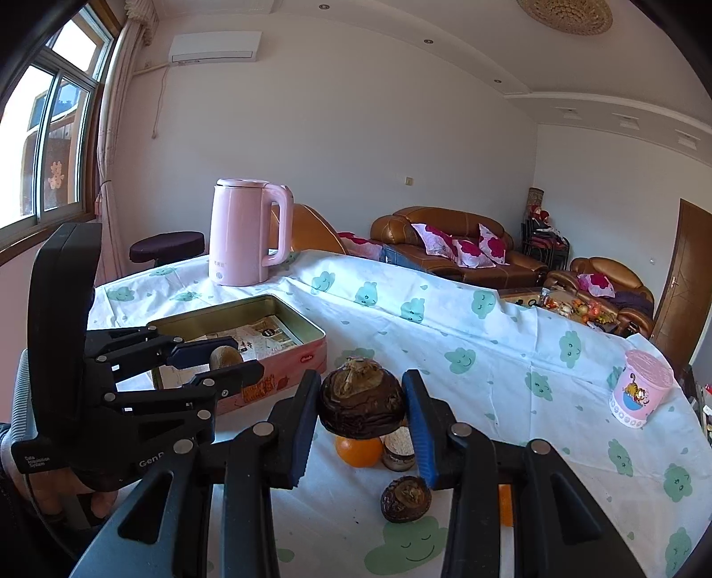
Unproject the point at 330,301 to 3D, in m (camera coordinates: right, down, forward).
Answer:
(-0.053, -0.009, 0.508)

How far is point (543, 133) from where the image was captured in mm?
3101

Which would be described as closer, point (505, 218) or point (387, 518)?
point (387, 518)

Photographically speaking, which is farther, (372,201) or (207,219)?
(372,201)

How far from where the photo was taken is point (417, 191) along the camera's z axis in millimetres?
2772

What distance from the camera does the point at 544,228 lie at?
312.9cm

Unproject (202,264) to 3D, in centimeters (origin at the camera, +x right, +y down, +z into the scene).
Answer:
(-37.4, -10.0, 56.9)

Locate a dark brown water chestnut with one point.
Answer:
(362, 402)

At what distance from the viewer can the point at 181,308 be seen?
0.411 m

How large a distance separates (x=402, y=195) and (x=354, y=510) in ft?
9.590

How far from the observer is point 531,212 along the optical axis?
3.312m

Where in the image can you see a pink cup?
(641,387)

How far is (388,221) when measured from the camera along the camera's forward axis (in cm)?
255.9

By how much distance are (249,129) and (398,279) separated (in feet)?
7.274

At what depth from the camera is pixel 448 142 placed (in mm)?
2677

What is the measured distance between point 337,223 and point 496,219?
2.394 meters

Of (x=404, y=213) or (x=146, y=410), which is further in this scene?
(x=404, y=213)

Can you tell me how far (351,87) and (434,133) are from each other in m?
1.092

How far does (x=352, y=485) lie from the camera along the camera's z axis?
0.613 ft
